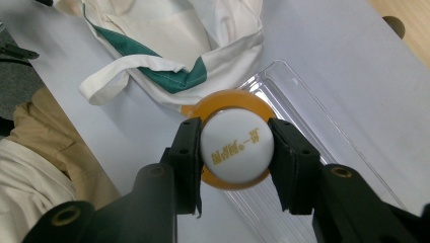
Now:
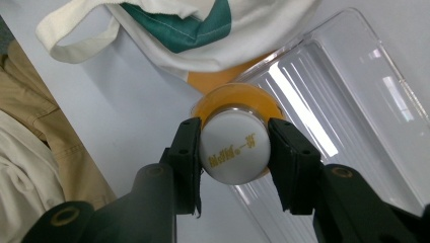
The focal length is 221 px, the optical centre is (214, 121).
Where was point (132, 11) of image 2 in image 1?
[144, 70]
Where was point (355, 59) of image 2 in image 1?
[297, 87]
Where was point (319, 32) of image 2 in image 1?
[269, 71]
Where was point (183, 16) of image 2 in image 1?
[176, 71]
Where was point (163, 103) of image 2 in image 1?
[164, 129]
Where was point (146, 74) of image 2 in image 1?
[150, 109]
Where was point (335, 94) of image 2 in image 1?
[287, 113]
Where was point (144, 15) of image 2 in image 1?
[151, 72]
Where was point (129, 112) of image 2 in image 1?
[137, 139]
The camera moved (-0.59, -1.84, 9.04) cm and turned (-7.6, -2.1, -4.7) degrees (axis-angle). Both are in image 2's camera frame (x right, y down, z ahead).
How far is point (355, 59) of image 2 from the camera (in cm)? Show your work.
Same point in image 1: (297, 87)
Lens distortion: small
Without the rotation = (297, 87) rotated by (7.6, 2.1, 4.7) degrees = (313, 63)
Disparity in x = 313 − 355 = -42 px
Pixels from centre = 313 − 214 = 99 px
Depth = (focal length × move right − pixels from centre × move ahead) ÷ disparity = (221 × (-0.59) − 99 × 9.04) ÷ (-42) = (-130.39 − 894.96) ÷ (-42) = -1025.35 ÷ (-42) = 24.4 cm
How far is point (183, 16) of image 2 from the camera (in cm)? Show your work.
Same point in image 1: (176, 71)
Lens distortion: small
Without the rotation = (176, 71) rotated by (7.6, 2.1, 4.7) degrees = (189, 37)
Disparity in y = 37 − 16 = 21 px
Pixels from centre = 37 − 121 = -84 px
Depth = (focal length × move down − pixels from centre × move ahead) ÷ disparity = (221 × (-1.84) − (-84) × 9.04) ÷ 21 = (-406.64 − (-759.36)) ÷ 21 = 352.72 ÷ 21 = 16.8 cm
